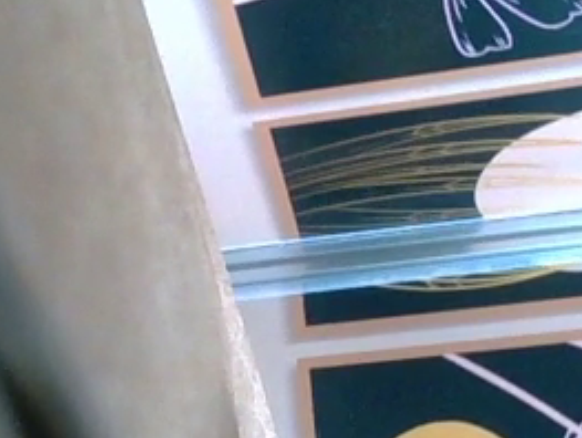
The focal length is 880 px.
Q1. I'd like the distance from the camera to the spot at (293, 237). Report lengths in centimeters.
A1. The depth is 85.4 centimeters.

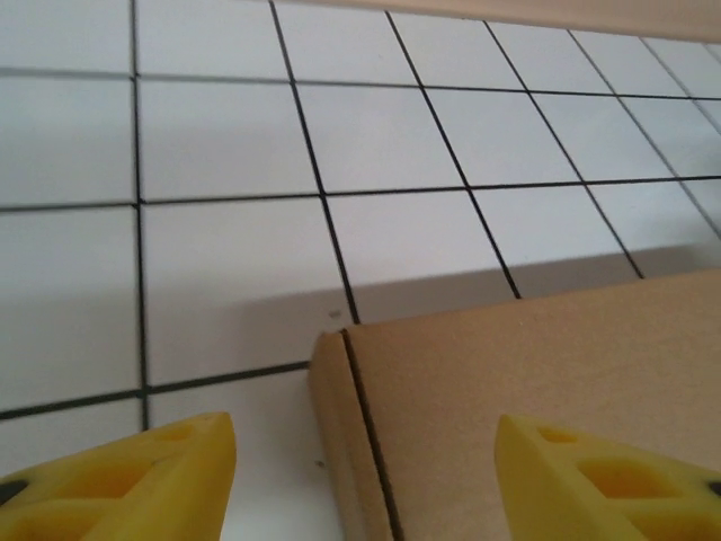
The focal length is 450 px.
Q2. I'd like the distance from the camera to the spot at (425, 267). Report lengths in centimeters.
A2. The depth is 25.4 centimeters.

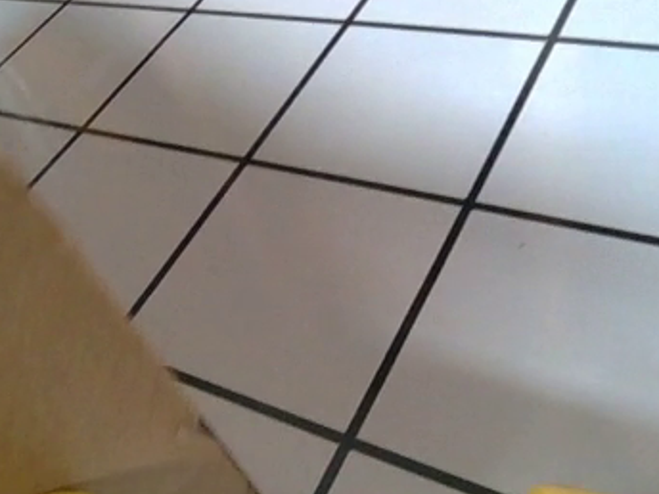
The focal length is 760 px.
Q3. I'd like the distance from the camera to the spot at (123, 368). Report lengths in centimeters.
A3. The depth is 9.0 centimeters.

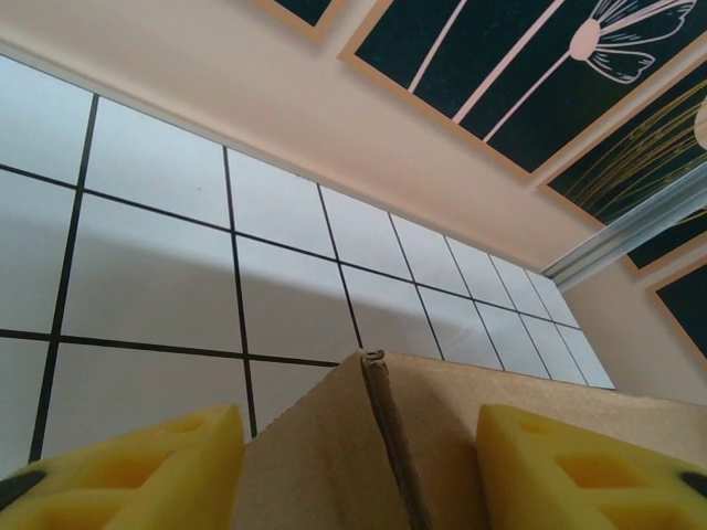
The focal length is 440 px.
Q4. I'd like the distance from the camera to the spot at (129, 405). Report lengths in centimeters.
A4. The depth is 20.8 centimeters.

